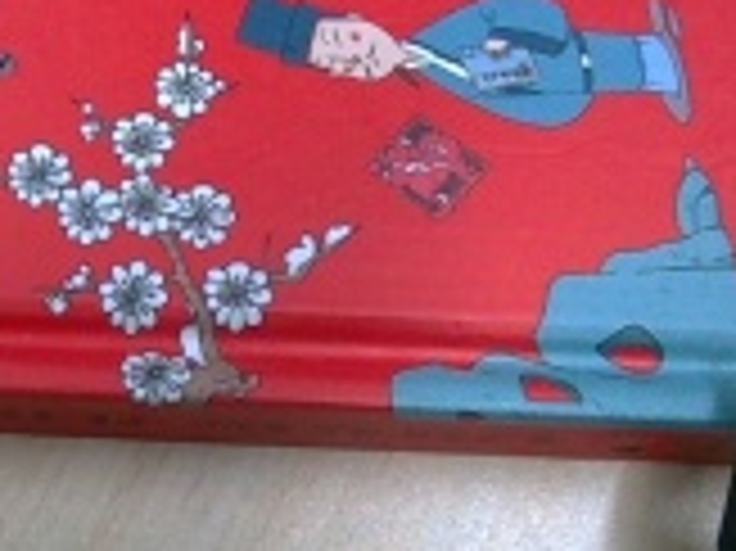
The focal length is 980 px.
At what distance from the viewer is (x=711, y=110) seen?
11.0 cm

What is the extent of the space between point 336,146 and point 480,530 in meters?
0.04

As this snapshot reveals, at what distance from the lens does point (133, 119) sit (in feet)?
0.32

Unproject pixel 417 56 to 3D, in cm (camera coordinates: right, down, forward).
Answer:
(0.5, -2.3, 10.7)

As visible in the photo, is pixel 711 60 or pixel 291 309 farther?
pixel 711 60

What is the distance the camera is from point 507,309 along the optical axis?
94mm

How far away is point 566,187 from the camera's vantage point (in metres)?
0.10

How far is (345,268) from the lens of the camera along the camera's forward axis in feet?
0.31

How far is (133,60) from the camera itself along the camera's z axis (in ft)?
0.33

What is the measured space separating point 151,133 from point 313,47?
0.067 feet

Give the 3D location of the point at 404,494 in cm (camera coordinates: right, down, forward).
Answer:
(0.3, 2.2, 10.2)

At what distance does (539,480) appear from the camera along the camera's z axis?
0.345 ft

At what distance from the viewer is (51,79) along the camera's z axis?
97mm

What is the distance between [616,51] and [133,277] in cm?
5.7

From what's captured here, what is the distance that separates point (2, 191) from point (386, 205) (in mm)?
37

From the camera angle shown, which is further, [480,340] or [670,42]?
[670,42]

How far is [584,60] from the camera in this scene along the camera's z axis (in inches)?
4.36

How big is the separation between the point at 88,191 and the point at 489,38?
4.6cm

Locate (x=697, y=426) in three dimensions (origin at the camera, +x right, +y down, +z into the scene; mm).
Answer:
(29, 14, 95)

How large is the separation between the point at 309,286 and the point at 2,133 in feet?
0.11
